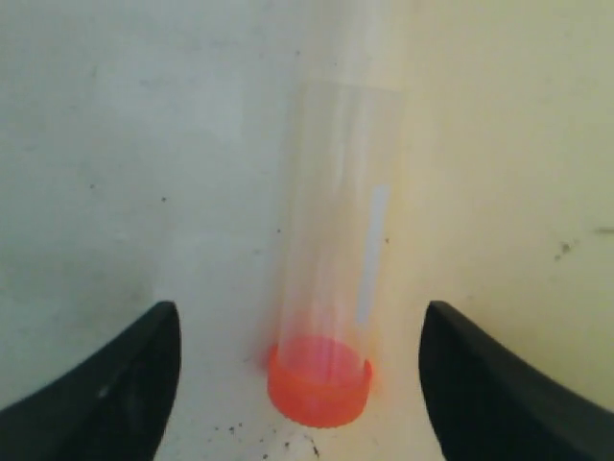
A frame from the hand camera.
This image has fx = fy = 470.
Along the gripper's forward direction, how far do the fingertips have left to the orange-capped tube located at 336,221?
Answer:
That'd be 4.8 centimeters.
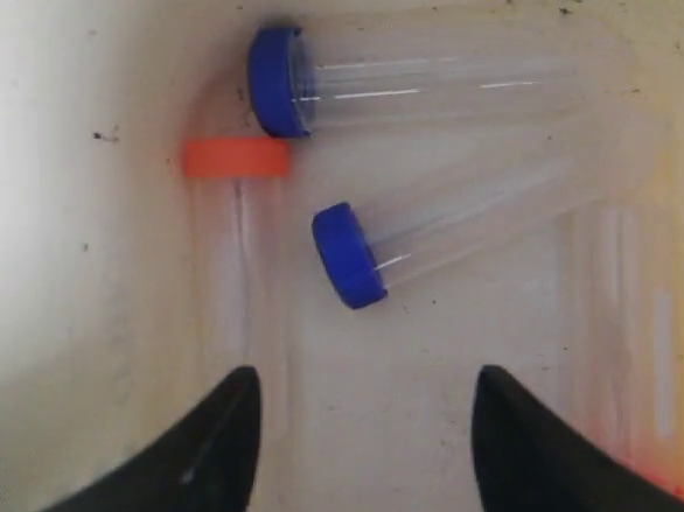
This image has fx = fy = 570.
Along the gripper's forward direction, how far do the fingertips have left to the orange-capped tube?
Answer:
That'd be 8.9 centimeters.
